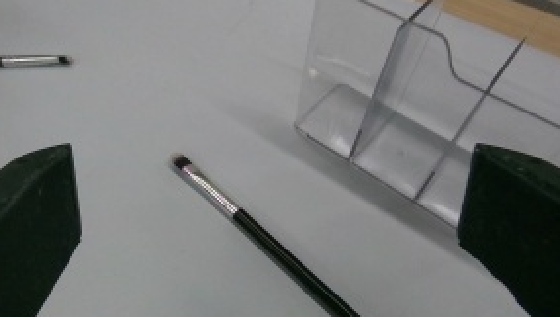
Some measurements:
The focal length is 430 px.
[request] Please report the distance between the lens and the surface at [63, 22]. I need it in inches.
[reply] 12.4 in
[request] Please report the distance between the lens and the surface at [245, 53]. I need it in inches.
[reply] 12.2 in
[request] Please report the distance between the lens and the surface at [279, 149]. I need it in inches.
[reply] 10.2 in
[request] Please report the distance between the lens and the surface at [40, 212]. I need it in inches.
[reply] 2.8 in
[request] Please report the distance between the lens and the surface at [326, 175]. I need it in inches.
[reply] 9.9 in
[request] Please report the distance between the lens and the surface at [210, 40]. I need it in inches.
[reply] 12.5 in
